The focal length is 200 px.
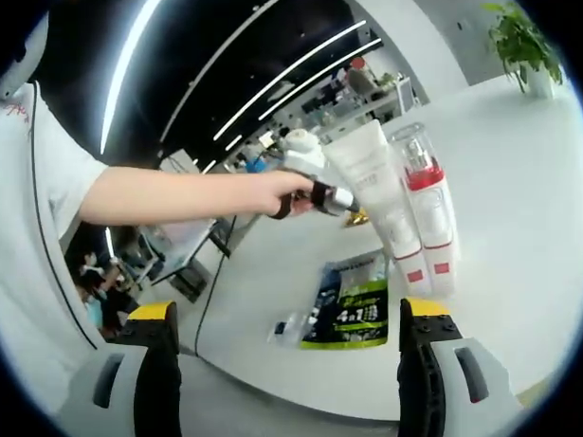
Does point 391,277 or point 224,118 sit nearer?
point 391,277

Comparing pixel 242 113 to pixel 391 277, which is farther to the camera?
pixel 242 113

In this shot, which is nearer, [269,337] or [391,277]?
[391,277]

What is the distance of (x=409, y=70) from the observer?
1.781m

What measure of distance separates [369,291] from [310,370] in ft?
0.418

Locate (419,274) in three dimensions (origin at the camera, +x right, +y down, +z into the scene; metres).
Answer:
(0.121, 0.053, 0.156)

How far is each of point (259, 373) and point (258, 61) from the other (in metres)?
4.265

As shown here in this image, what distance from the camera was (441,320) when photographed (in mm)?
63

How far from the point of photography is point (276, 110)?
178.79 inches

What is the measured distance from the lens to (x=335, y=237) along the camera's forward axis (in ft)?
1.352

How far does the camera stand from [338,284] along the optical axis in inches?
11.38

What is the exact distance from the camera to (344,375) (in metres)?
0.162

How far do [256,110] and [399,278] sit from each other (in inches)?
200.88

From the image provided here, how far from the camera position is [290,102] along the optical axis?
4.409m

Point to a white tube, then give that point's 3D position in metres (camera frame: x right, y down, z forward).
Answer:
[377,191], at (0.081, -0.025, 0.175)

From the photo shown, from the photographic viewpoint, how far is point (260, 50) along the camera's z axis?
2.660 meters

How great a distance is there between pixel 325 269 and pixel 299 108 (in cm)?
498.8

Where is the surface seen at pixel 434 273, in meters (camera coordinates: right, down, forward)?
(0.135, 0.052, 0.149)

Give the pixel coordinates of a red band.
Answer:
(425,179)
